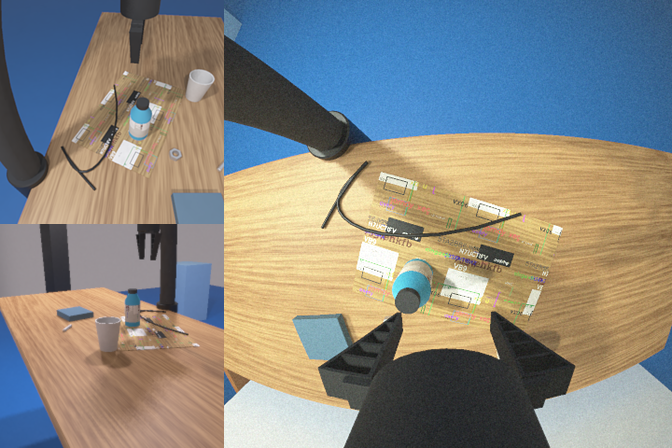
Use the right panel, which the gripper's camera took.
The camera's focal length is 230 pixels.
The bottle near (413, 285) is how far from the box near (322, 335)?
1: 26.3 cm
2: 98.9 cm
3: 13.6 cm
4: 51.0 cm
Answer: 1
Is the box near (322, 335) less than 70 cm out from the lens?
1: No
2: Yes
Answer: 2
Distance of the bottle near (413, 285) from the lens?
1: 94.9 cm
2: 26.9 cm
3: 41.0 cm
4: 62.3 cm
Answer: 2
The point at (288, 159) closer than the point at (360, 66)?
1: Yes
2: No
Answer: 1
